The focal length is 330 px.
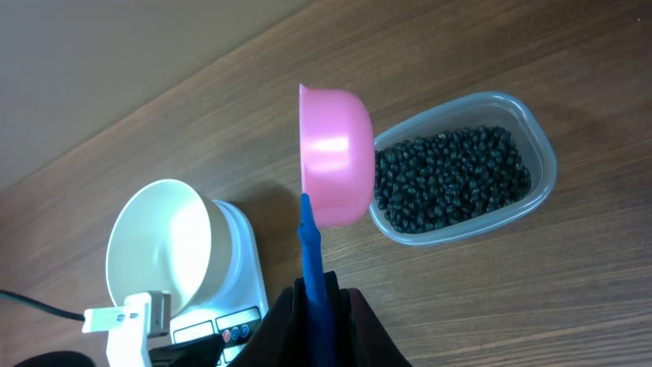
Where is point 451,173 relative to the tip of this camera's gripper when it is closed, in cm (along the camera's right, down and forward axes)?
(12.5, -4.4, 22.3)

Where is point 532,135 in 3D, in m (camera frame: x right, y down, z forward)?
(0.177, -0.040, 0.277)

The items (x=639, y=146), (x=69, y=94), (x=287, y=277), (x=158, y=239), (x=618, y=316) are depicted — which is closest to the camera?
(x=618, y=316)

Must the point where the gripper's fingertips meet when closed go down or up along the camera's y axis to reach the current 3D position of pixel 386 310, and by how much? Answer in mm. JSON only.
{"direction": "down", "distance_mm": 104}

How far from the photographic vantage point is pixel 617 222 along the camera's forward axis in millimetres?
296

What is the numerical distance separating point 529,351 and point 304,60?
442 mm

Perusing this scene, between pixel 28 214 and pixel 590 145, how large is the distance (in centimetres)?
97.1

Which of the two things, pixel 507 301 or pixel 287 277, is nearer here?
pixel 507 301

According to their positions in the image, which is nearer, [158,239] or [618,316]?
[618,316]

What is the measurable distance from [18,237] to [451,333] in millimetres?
853

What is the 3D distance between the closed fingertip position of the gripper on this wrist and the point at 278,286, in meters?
0.342

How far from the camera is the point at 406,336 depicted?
0.344m

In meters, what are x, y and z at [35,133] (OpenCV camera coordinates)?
(-0.548, -0.095, 0.623)

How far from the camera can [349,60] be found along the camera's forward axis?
456mm

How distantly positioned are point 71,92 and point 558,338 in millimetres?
753

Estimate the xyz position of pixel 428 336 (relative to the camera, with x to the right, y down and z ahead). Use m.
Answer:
(0.108, 0.157, 0.336)

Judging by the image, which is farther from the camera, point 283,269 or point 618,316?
point 283,269

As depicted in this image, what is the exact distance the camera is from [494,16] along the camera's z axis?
38.7cm

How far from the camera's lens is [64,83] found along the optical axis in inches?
21.18

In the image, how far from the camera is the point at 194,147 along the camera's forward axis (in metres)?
0.539

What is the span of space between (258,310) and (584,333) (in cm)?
32.7

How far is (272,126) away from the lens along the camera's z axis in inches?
19.03

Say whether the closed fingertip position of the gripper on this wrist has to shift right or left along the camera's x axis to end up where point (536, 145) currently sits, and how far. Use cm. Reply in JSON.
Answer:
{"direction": "right", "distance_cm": 17.9}

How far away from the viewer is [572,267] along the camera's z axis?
0.989ft

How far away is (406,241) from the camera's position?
299 millimetres

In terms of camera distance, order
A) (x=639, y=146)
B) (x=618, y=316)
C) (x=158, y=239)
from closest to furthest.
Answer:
(x=618, y=316) < (x=639, y=146) < (x=158, y=239)

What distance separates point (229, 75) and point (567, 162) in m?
0.480
